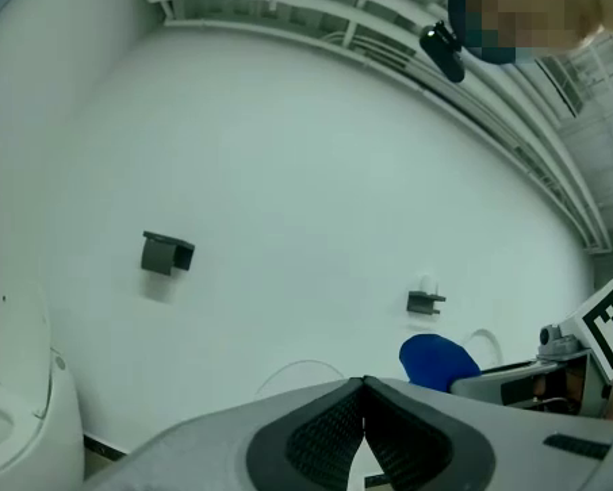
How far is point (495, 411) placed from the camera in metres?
0.040

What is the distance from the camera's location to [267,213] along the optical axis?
0.861 meters

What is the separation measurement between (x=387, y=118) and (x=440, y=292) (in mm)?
1056

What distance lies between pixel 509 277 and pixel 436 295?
2.807 feet

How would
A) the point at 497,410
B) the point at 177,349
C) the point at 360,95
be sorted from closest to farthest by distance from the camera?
the point at 497,410 → the point at 177,349 → the point at 360,95

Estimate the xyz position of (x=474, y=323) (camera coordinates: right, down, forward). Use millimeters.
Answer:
(957, 440, 868)

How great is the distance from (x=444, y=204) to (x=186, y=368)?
4.874 feet

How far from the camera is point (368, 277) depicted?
0.852 meters

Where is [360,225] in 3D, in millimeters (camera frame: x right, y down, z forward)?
(240, -95, 902)

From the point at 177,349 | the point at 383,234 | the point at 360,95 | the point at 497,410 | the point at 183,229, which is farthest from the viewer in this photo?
the point at 360,95

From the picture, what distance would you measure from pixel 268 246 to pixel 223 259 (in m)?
0.179

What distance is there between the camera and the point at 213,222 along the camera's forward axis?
2.717 feet

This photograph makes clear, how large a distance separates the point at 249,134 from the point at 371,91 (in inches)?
31.63

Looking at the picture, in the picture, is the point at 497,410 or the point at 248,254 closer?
the point at 497,410

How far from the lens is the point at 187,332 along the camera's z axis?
0.723m

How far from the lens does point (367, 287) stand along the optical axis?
841 mm

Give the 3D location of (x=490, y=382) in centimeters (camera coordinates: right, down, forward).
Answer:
(15.3, 11.6, 10.5)

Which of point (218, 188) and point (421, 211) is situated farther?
point (421, 211)

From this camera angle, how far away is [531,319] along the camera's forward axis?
3.103 feet

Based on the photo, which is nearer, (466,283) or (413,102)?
(466,283)

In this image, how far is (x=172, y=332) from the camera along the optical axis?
2.351 ft

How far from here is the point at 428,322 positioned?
83.7 cm

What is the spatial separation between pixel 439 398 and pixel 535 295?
81.37 inches
